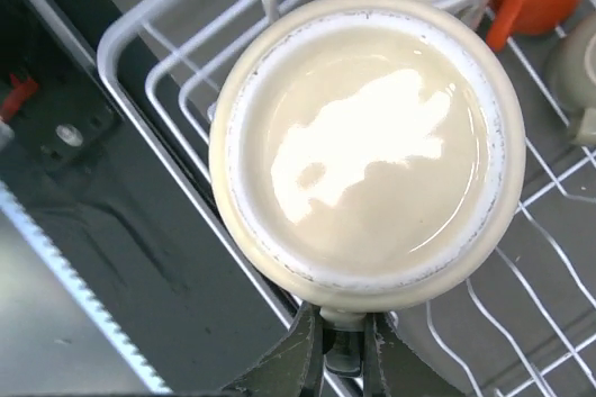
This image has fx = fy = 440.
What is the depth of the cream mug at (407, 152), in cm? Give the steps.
Real span ~ 7.8 cm
Endpoints: (209, 152), (524, 152)
Span in pixels = 524 - 209 = 315 px
Distance = focal length * real span / span in pixels = 440 * 7.8 / 315 = 10.9 cm
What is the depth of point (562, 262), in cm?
33.5
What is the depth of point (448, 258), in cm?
10.9
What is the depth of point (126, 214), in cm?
33.8
